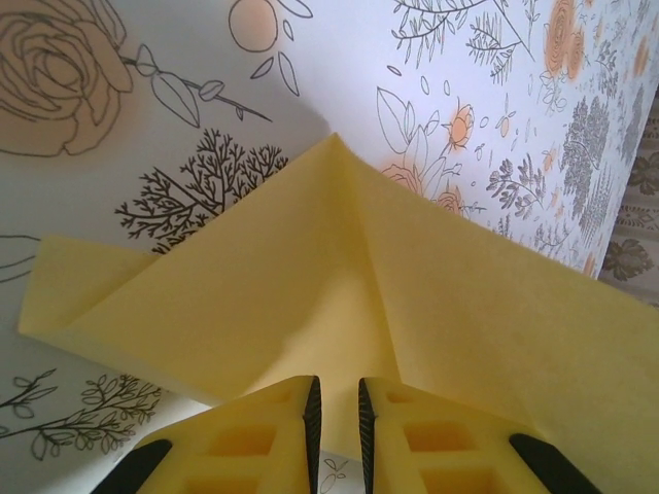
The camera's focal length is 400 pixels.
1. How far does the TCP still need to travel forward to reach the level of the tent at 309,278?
~2.9 cm.
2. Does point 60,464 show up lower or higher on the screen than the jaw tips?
Lower.
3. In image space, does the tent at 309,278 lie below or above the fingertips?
Above.
